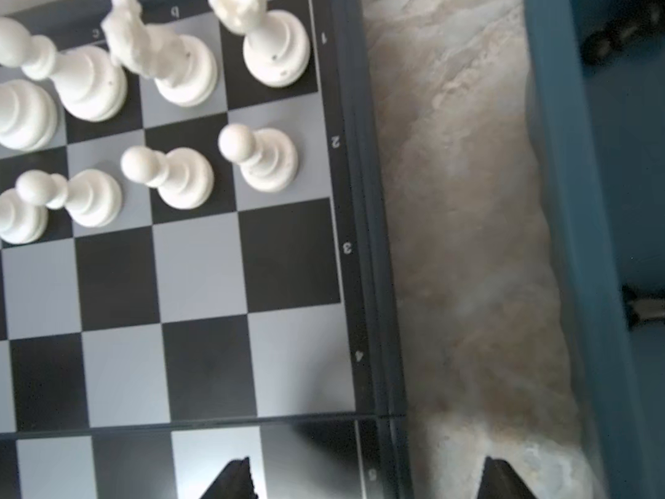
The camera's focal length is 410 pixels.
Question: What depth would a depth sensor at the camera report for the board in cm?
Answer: Approximately 13.1 centimetres

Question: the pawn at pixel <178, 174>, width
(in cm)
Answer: Approximately 1.3 centimetres

